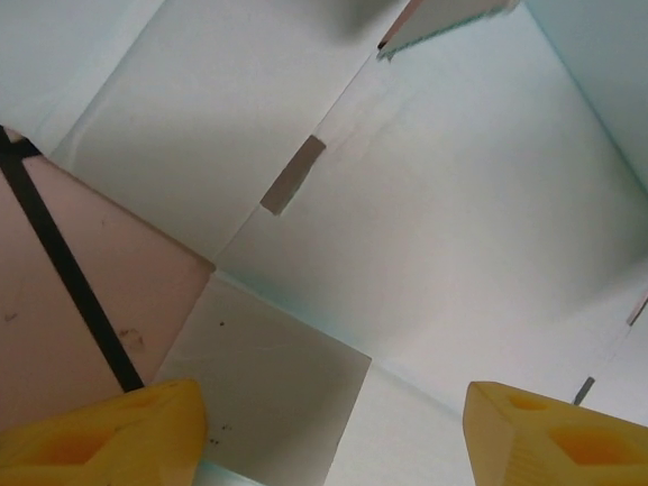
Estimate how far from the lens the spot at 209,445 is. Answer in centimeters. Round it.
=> 10 cm
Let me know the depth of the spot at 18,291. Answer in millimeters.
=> 84 mm
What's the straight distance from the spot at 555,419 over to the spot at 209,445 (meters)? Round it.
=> 0.07 m
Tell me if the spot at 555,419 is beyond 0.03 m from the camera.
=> yep
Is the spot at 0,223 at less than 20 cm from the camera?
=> yep
